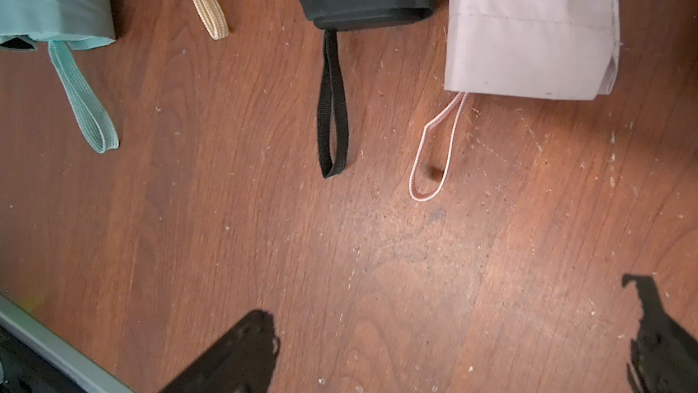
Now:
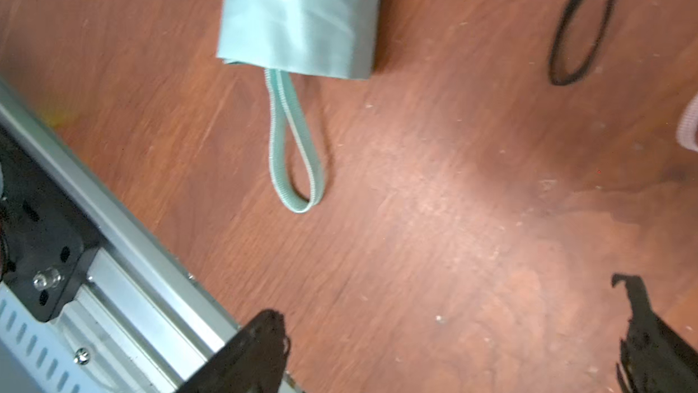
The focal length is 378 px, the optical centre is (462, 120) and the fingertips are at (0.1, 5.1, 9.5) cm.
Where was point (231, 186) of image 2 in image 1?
[156, 321]
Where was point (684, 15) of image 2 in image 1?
[401, 96]
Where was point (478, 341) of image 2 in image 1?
[352, 391]
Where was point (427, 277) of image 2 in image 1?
[303, 349]
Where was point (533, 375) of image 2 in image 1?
out of view
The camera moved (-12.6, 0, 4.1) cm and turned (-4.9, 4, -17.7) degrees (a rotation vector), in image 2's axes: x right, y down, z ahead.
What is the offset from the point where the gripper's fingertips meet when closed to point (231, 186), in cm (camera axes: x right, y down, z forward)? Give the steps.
In image 1: (156, 321)
Lens distortion: small
With the camera's turn undone = (156, 321) rotated by (4.9, -4, 17.7) degrees = (76, 185)
Shift in x = 76 - 231 = -155 px
Pixels from centre = 76 - 462 = -386 px
Depth = (focal length * move right - pixels from centre * move ahead) / shift = (378 * (-12.6) - (-386) * 4.1) / (-155) = (-4762.8 - (-1582.6)) / (-155) = -3180.2 / (-155) = 20.5 cm
Right of the camera ~ -12.6 cm
Down from the camera ~ 3.4 cm
Offset = (right, down, depth) - fingertips = (-12.6, 3.4, 20.5) - (0.1, 5.1, 9.5) = (-12.7, -1.7, 11.0) cm
Would closing now pinch that exact spot? no
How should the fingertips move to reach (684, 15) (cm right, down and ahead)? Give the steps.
In image 1: (401, 96)
Lens distortion: small
With the camera's turn undone = (401, 96) rotated by (4.9, -4, 17.7) degrees = (389, 41)
Shift in x = 389 - 684 = -295 px
Pixels from centre = 389 - 462 = -73 px
Depth = (focal length * move right - pixels from centre * move ahead) / shift = (378 * (-12.6) - (-73) * 4.1) / (-295) = (-4762.8 - (-299.3)) / (-295) = -4463.5 / (-295) = 15.1 cm
Right of the camera ~ 8.9 cm
Down from the camera ~ -3.9 cm
Offset = (right, down, depth) - fingertips = (8.9, -3.9, 15.1) - (0.1, 5.1, 9.5) = (8.8, -9.0, 5.6) cm
Would closing now pinch that exact spot? no
